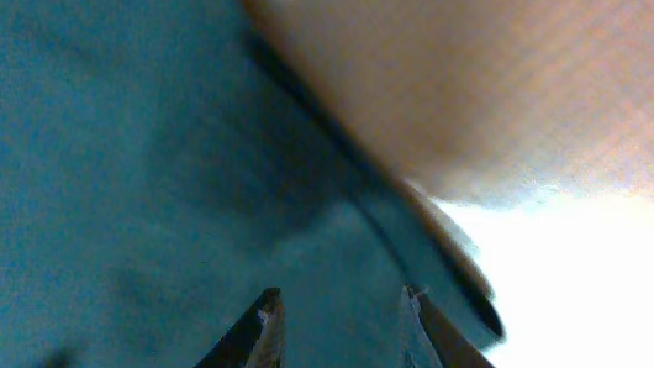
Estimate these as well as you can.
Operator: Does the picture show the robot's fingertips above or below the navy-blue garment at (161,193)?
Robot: below
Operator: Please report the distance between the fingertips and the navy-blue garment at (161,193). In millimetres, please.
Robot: about 103 mm
